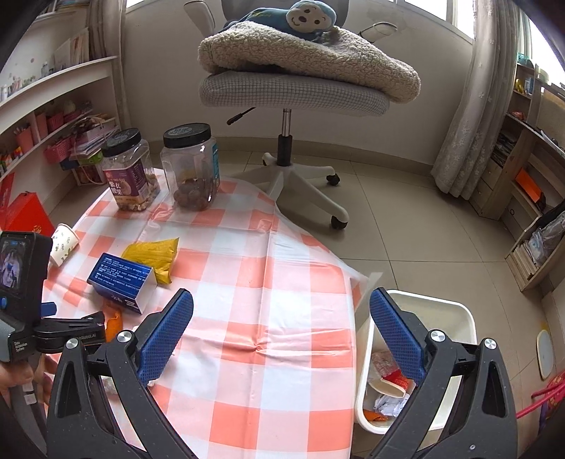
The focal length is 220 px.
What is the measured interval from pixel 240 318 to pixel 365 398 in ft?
1.245

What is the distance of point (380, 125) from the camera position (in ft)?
3.642

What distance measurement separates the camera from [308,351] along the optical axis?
9.83 inches

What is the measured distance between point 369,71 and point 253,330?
55.7 cm

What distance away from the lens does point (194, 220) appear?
1.337 ft

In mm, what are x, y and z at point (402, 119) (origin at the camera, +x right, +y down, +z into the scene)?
(734, -679, 1058)

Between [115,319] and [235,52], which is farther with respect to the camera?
[235,52]

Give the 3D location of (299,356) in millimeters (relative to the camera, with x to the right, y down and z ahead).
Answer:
(21, 160, 244)

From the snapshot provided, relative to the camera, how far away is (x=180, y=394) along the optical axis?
189 mm

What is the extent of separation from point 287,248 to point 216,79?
382 mm

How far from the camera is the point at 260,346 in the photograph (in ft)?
0.822

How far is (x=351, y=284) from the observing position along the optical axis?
1.171ft

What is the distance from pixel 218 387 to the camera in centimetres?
20.6

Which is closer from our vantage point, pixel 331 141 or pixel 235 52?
pixel 235 52

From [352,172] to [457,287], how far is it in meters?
0.820

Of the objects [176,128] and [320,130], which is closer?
[176,128]

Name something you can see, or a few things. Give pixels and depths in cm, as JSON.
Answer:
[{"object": "white bin", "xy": [456, 311], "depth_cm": 29.0}]

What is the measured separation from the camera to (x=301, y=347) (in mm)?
253
